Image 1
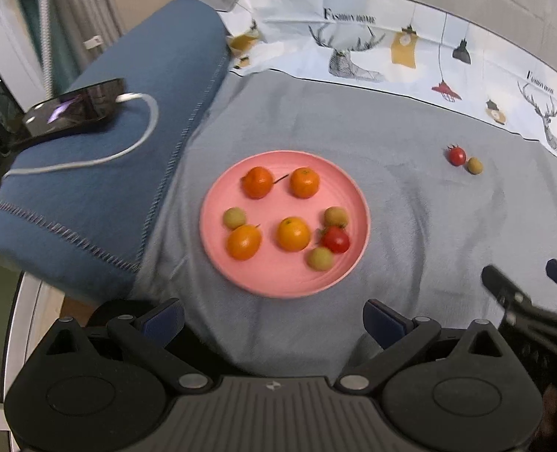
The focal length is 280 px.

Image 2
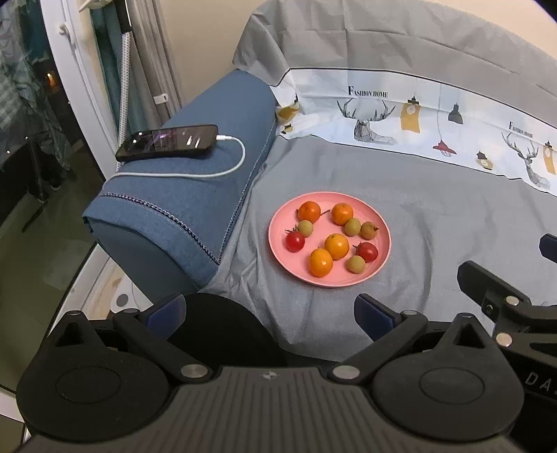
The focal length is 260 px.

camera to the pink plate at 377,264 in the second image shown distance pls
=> 36.9 cm
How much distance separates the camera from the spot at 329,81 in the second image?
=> 66.3 cm
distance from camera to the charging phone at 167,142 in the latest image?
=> 35.6 cm
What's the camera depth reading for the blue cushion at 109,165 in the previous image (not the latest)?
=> 23.3 cm
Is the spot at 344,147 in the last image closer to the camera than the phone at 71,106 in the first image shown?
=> no
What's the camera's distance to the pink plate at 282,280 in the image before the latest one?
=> 30.3 cm
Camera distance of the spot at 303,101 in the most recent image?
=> 71.0 cm
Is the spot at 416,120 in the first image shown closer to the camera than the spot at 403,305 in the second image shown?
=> no
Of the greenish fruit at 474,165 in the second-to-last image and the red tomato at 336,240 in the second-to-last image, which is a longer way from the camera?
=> the greenish fruit
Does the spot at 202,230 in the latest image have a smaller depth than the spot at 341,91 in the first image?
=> yes
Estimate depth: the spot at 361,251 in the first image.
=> 29.6 cm
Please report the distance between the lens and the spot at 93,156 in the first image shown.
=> 22.1 cm
